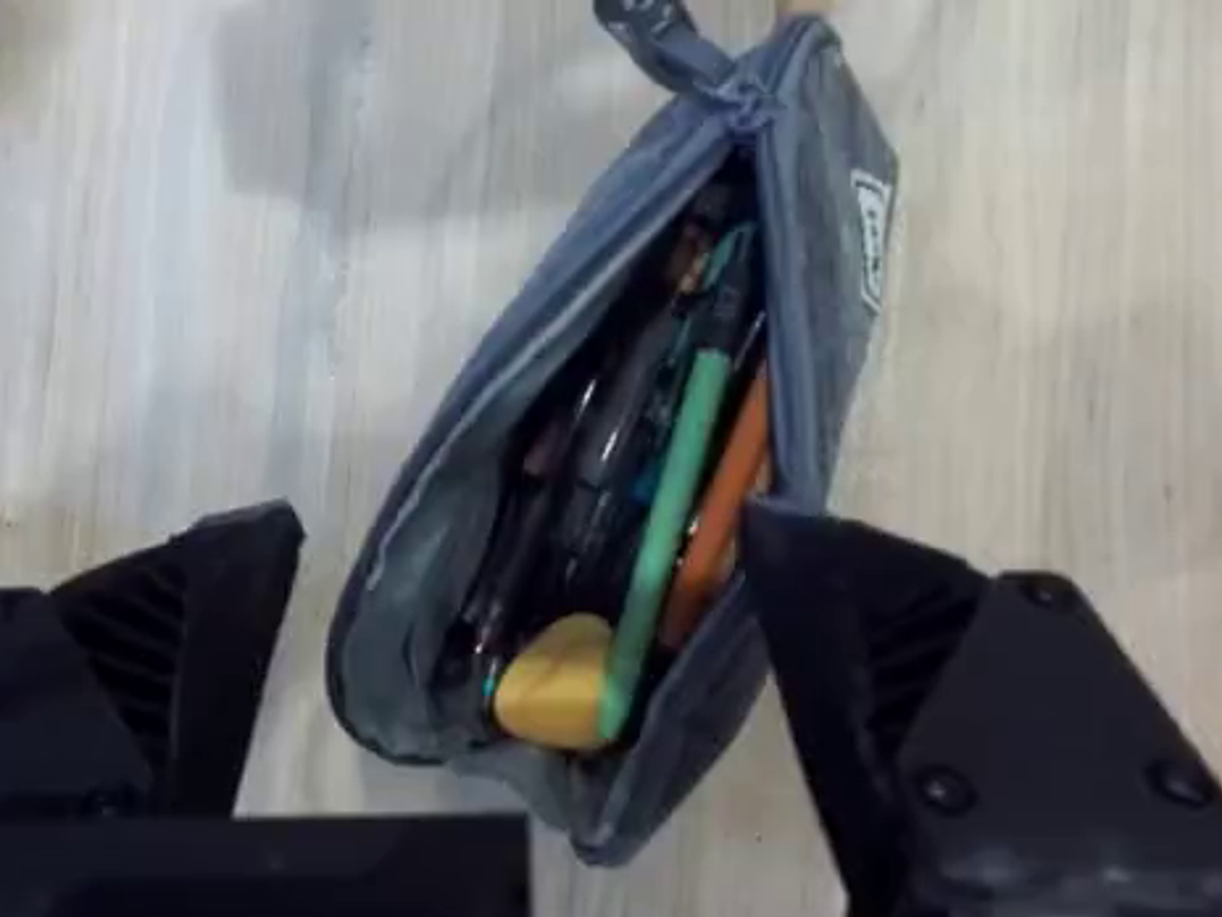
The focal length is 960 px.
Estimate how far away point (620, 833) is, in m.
0.236
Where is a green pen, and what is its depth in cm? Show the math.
Pixel: (728, 280)
Edges: (612, 738), (745, 225)
Apparent size = √((745 − 612)² + (738 − 225)²) = 530 px
Real size ≈ 15.0 cm
Distance from the camera = focal length × real size ÷ apparent size = 960 × 15.0 ÷ 530 = 27.2 cm
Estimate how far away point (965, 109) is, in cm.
30.1
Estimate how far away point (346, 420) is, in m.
0.332
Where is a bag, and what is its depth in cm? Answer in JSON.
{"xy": [770, 122], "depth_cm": 22.0}
